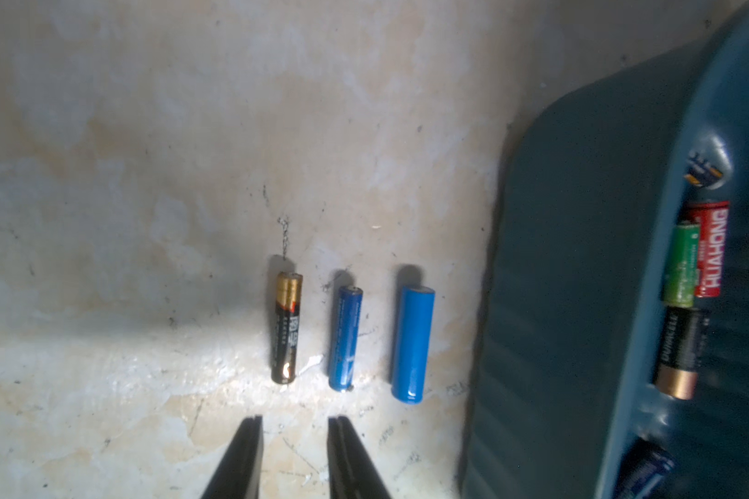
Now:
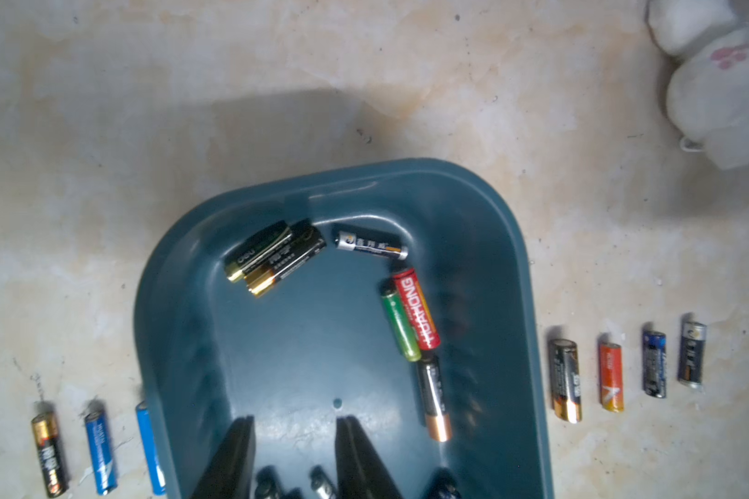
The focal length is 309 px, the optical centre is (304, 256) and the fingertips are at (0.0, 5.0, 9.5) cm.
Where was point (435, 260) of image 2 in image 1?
out of view
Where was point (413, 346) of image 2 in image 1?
[687, 290]
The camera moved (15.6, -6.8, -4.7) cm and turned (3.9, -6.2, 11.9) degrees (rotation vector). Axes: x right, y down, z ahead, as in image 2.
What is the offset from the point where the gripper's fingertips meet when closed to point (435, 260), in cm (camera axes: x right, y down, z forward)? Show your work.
Match in image 1: out of view, so can't triangulate
Depth by eye ≈ 18.5 cm
Right of the camera = (x − centre x) × depth ÷ focal length = (435 − 304) × 18.5 ÷ 309 = 7.8 cm
Down from the camera = (y − centre y) × depth ÷ focal length = (260 − 256) × 18.5 ÷ 309 = 0.2 cm
Offset = (right, down, depth) − fingertips = (7.8, 0.2, 18.5) − (0.0, 5.0, 9.5) = (7.8, -4.8, 9.0) cm
Between the fingers? no
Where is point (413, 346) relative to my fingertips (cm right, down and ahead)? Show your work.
Match in image 1: (687, 290)
Lens distortion: small
Corrected for the turn = (687, 290) rotated by (-3.9, 6.2, -11.9) degrees = (787, 222)
Shift in x = 787 − 413 = 374 px
Pixels from centre = 787 − 304 = 483 px
Depth = (focal length × move right − pixels from centre × move ahead) ÷ shift = (309 × 15.6 − 483 × (-4.7)) ÷ 374 = (4820.4 − (-2270.1)) ÷ 374 = 7090.5 ÷ 374 = 19.0 cm
Right of the camera ≈ 6.7 cm
Down from the camera ≈ 5.2 cm
Offset = (right, down, depth) − fingertips = (6.7, 5.2, 19.0) − (0.0, 5.0, 9.5) = (6.7, 0.2, 9.5) cm
Between the fingers? no
